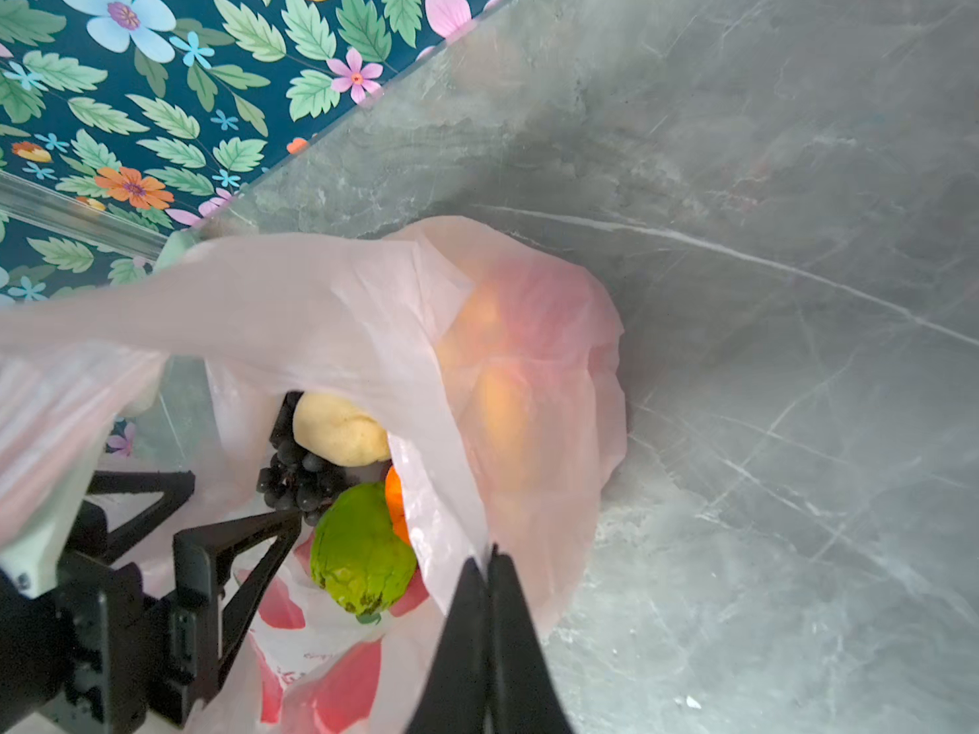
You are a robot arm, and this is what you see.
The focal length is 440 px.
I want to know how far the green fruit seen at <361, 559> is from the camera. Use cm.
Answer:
26.0 cm
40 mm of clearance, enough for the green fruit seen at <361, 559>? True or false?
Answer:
false
